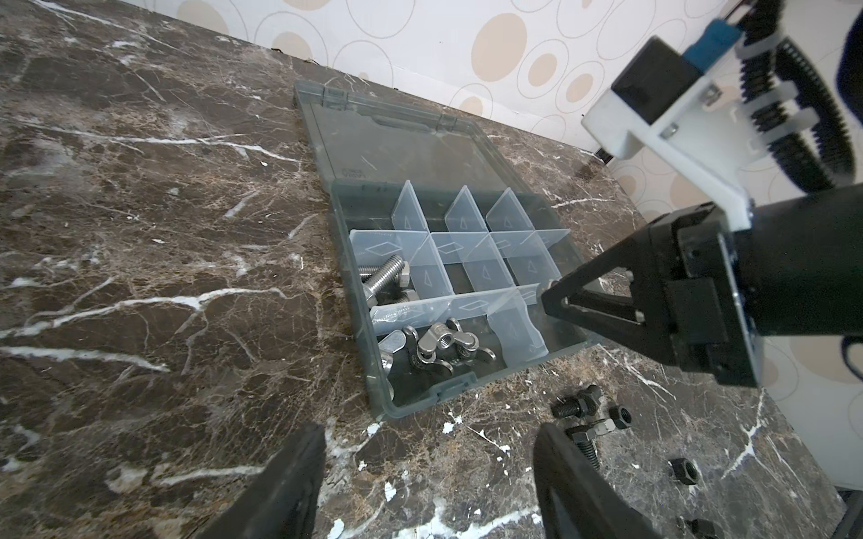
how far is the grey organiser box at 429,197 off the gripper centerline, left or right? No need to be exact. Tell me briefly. 3 millimeters to the right or so.
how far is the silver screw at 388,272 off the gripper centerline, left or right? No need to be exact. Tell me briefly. 35 millimeters to the left or so.
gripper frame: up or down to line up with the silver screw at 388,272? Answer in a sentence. Go down.
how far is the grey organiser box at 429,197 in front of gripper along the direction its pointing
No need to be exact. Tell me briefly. Estimated 274 millimeters.
